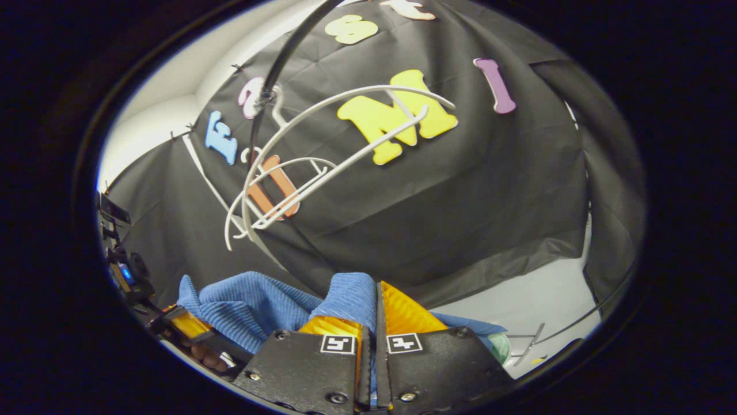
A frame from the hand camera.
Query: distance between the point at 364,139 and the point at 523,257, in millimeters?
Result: Approx. 1303 millimeters.
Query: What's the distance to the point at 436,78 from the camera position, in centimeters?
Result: Approx. 46.2 centimeters.
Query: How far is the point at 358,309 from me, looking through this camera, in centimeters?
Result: Approx. 9.8 centimeters.
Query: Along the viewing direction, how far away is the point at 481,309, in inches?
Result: Approx. 36.3 inches.
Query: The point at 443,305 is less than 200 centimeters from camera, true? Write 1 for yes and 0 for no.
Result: 1
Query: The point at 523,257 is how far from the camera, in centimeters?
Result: Approx. 90.1 centimeters.
